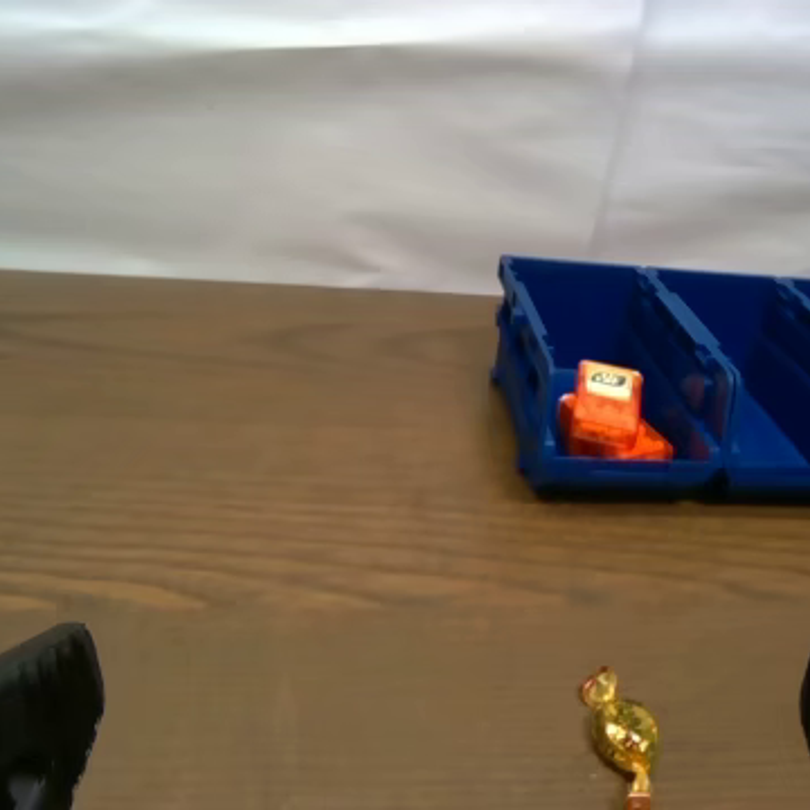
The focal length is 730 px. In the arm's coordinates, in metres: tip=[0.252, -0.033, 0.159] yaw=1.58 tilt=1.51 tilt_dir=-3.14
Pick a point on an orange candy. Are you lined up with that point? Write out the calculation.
Orange candy: at (606, 415)
Where the gripper would land if lowered straight down: below the image
Offset right in the image ≈ 0.087 m
Offset up in the image ≈ 0.278 m
Image right, in the arm's axes = (cos(yaw), sin(yaw)) = (cos(1.58), sin(1.58)) = (-0.009, 1.000)
Image up, in the arm's axes = (-sin(yaw), cos(yaw)) = (-1.000, -0.009)
Move = offset right × image right + offset up × image up = 0.087 × (-0.009, 1.000) + 0.278 × (-1.000, -0.009) = (-0.279, 0.084) m
Target = tip + move = (0.252, -0.033) + (-0.279, 0.084) = (-0.027, 0.051) m
Length of the move = √((-0.279)² + 0.084²) = 0.291 m
Lined up (within 0.02 m)? 0.291 ≥ 0.02, so no
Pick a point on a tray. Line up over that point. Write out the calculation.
Tray: at (790, 338)
Where the gripper would land if lowered straight down: below the image
Offset right in the image ≈ 0.219 m
Offset up in the image ≈ 0.380 m
Image right, in the arm's axes = (cos(yaw), sin(yaw)) = (cos(1.58), sin(1.58)) = (-0.009, 1.000)
Image up, in the arm's axes = (-sin(yaw), cos(yaw)) = (-1.000, -0.009)
Move = offset right × image right + offset up × image up = 0.219 × (-0.009, 1.000) + 0.380 × (-1.000, -0.009) = (-0.382, 0.216) m
Target = tip + move = (0.252, -0.033) + (-0.382, 0.216) = (-0.130, 0.183) m
Length of the move = √((-0.382)² + 0.216²) = 0.439 m
Lined up already (within 0.02 m)? 0.439 ≥ 0.02, so no
